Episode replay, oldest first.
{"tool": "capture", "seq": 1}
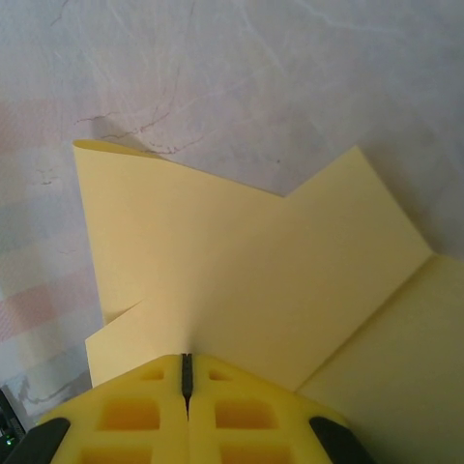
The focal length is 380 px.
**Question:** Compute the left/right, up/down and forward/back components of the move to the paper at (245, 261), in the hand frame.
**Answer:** 0.010 meters to the right; 0.038 meters up; 0.009 meters back

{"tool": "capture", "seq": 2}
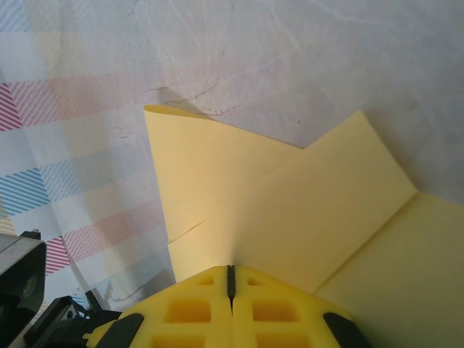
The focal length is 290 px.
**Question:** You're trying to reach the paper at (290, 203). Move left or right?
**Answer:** right

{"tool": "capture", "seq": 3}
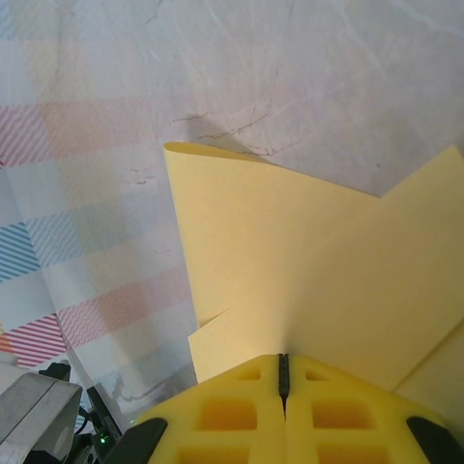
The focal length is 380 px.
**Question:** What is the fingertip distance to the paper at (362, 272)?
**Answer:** approximately 0.042 meters

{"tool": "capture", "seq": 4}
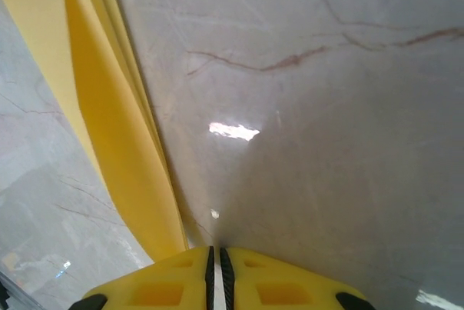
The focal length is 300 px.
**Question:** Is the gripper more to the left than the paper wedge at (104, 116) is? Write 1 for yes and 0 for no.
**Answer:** 0

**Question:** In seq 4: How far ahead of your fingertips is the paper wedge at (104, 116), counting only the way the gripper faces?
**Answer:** approximately 0.011 meters

